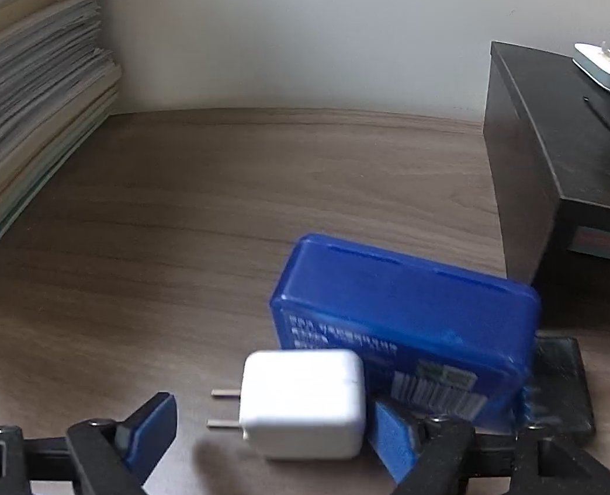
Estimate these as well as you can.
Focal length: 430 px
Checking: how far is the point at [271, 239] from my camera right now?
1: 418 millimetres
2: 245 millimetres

2

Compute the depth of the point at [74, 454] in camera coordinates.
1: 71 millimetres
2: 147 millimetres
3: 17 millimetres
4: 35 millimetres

1

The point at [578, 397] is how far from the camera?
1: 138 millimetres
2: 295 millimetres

1

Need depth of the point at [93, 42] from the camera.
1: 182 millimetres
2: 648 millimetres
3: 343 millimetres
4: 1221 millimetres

3

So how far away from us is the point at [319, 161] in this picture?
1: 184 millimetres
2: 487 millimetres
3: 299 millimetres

3

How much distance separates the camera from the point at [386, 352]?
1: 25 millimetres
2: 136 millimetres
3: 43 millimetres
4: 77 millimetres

2

